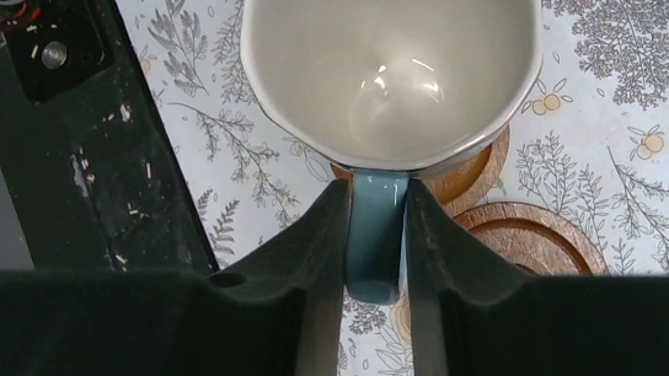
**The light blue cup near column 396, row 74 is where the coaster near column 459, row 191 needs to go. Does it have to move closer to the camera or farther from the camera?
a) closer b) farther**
a)

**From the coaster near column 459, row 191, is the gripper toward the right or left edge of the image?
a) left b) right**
a)

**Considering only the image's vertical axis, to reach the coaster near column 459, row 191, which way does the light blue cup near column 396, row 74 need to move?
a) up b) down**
b)

